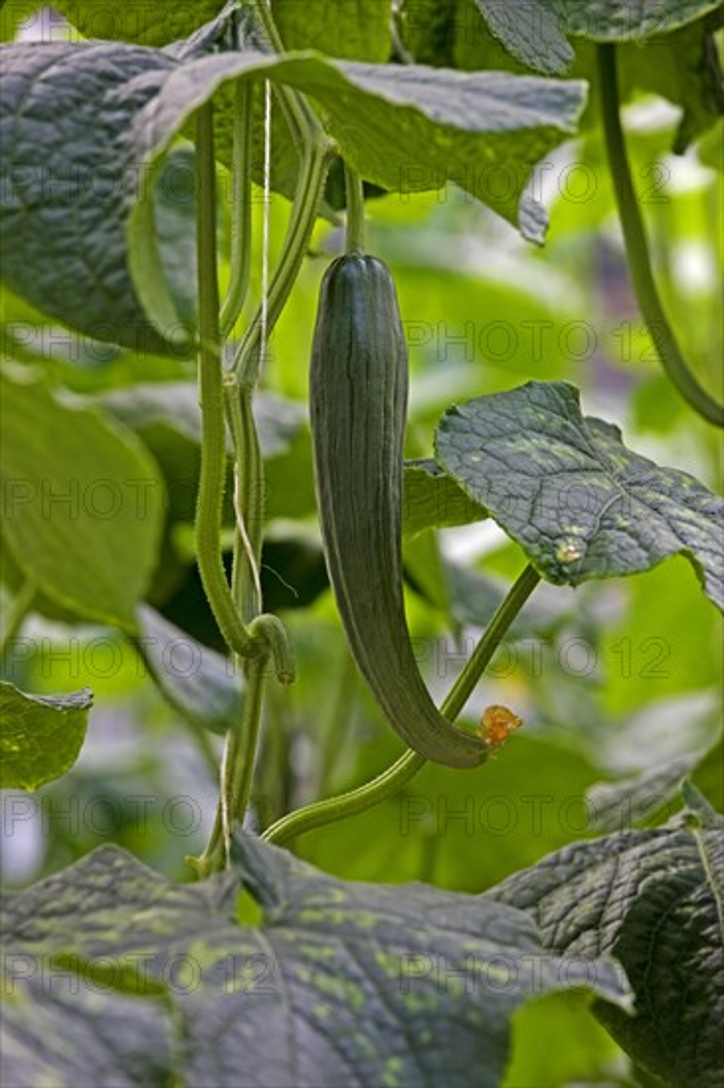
longest extent of the green stem near [212, 408] (cm) ... 23.4
physical length of the cucumber near [370, 495] (cm) ... 22.1
the climbing vine stem near [410, 758] width across (cm) ... 1.0
width of the cucumber near [370, 495] in scene (cm) ... 3.6
the green leaf near [396, 123] depth value (cm) ... 111.9
sensor-to-climbing vine stem near [410, 758] distance (cm) ... 126.8
